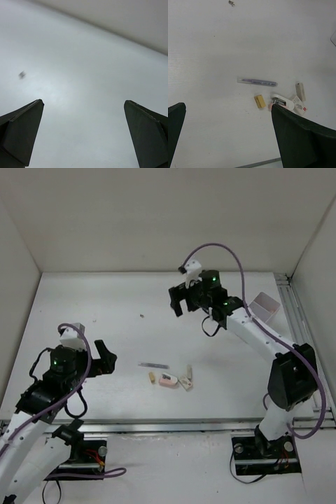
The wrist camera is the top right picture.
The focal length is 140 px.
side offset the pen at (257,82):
Right by 0.070m
